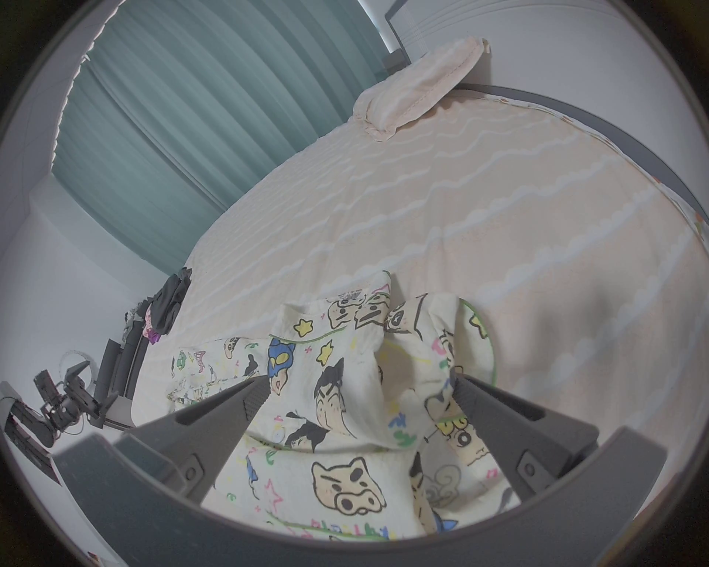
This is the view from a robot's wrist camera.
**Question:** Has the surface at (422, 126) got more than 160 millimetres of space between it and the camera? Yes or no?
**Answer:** yes

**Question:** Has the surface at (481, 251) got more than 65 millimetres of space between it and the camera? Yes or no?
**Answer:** yes

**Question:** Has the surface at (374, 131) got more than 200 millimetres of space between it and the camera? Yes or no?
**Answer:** yes

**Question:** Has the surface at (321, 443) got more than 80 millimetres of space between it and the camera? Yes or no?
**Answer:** yes

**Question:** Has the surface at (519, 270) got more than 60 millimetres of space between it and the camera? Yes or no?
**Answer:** yes

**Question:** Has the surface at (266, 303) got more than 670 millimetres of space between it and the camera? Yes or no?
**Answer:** no

